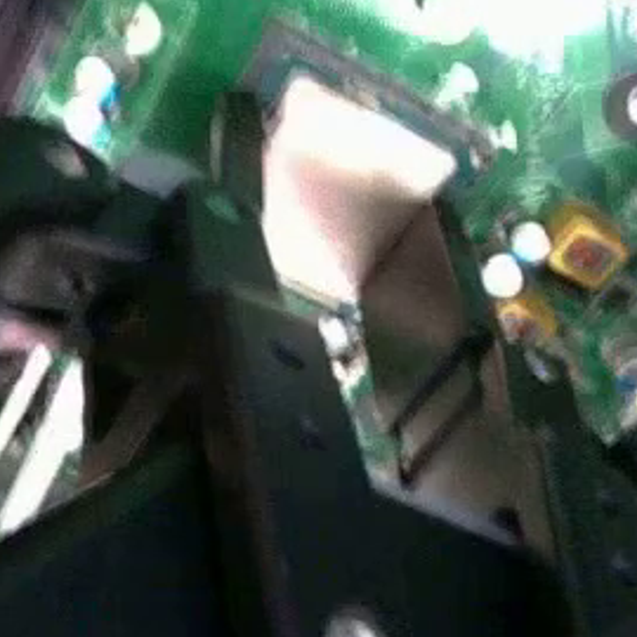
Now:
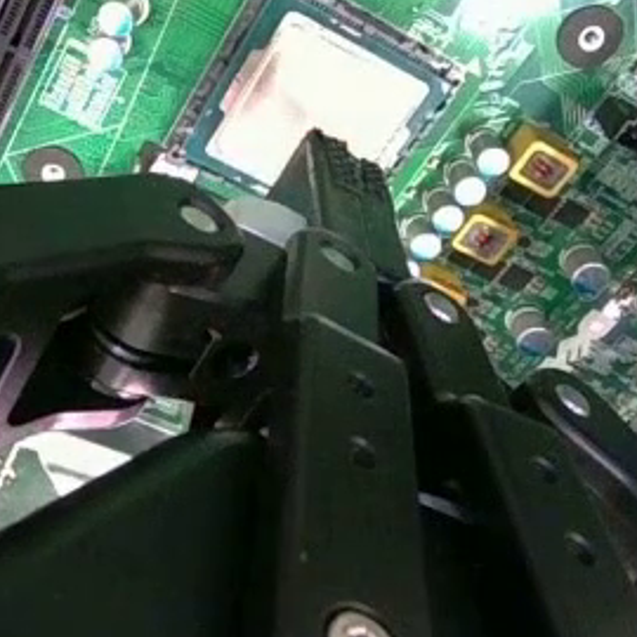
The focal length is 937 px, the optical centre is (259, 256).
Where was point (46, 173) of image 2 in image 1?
hidden
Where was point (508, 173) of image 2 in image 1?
[547, 259]
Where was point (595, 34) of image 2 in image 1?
out of view
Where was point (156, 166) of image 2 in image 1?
hidden
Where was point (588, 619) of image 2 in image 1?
on the gripper
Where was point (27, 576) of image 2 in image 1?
on the gripper
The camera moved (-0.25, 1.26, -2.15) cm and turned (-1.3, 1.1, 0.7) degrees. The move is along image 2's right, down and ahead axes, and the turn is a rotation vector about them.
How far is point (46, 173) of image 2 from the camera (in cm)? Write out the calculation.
In image 1: hidden, so can't triangulate
Depth ≈ 18.9 cm
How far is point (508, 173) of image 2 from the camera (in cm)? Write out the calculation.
In image 1: (547, 259)
Lens distortion: small
Corrected for the turn = (547, 259) rotated by (1.3, -1.1, -0.7) degrees = (527, 234)
Disparity in y = 234 - 173 = 61 px
Pixels from centre = 234 - 256 = -22 px
Depth = (focal length · move down - pixels from centre · move ahead) / disparity = (937 · 1.26 - (-22) · (-2.15)) / 61 = (1180.62 - 47.3) / 61 = 1133.32 / 61 = 18.6 cm
